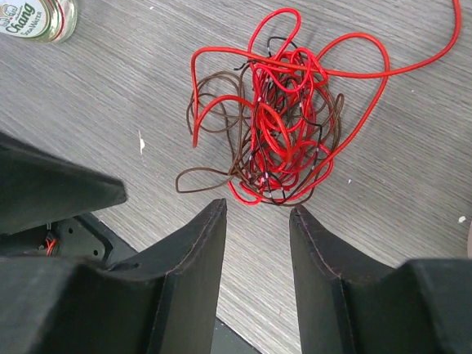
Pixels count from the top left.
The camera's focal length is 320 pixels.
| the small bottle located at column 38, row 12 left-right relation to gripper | left |
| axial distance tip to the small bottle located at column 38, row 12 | 211 mm |
